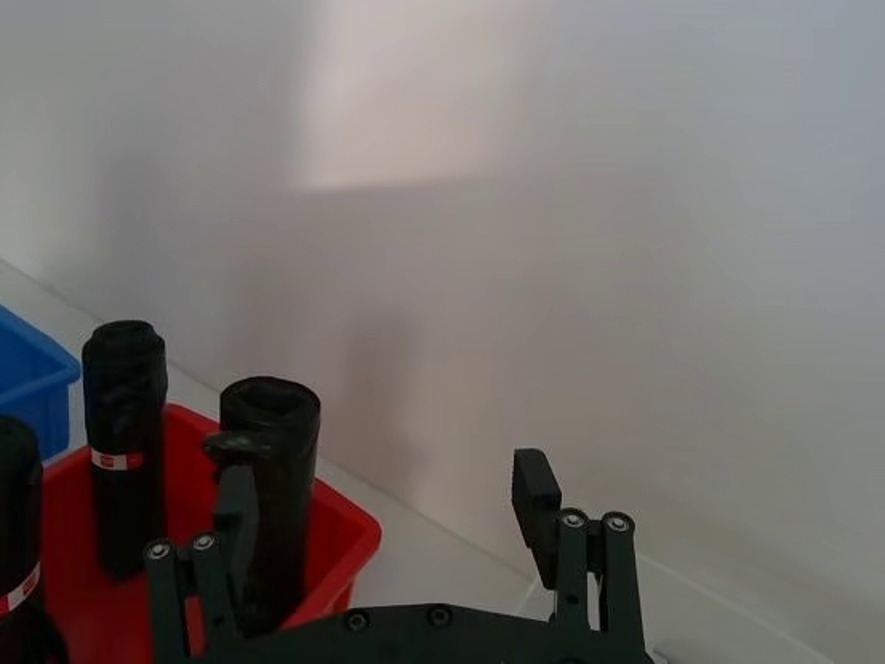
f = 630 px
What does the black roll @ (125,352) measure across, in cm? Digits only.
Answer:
3.6
